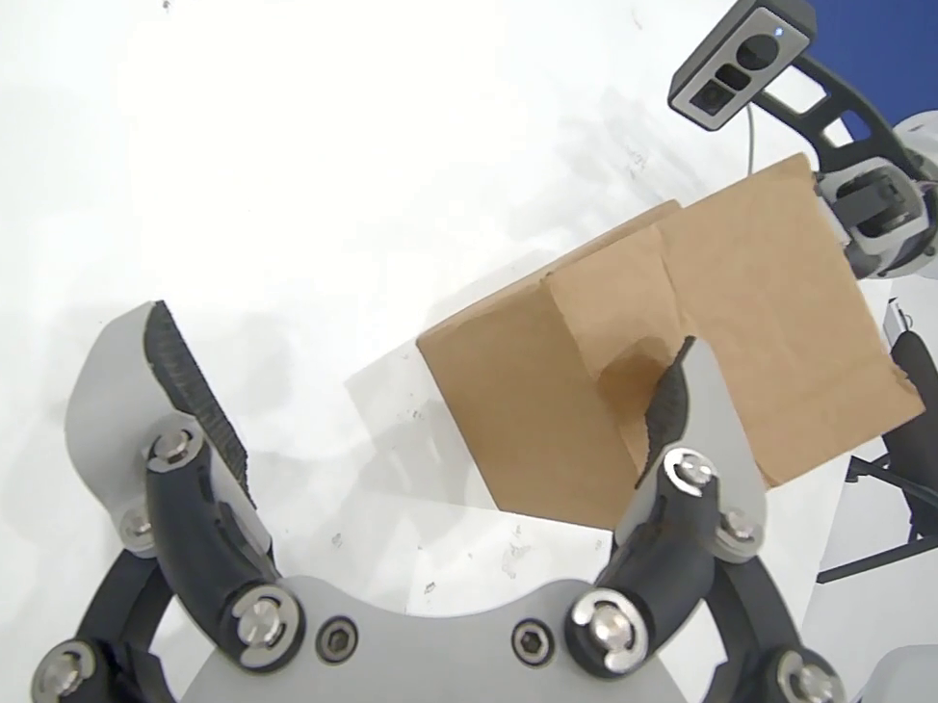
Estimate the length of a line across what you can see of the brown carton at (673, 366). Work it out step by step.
Physical size ≈ 13.6 cm
Edge pixels: (478, 463), (853, 279)
Size in the image = √((853 − 478)² + (463 − 279)²) = 418 px
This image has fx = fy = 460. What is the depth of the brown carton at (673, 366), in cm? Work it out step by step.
Distance = focal length × physical size ÷ size in the image = 460 × 13.6 ÷ 418 = 15.0 cm
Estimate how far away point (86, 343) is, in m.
0.14
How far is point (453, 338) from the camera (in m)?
0.17
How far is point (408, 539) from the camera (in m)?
0.17
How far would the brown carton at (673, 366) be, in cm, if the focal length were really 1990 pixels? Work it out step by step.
Distance = focal length × physical size ÷ size in the image = 1990 × 13.6 ÷ 418 = 64.7 cm
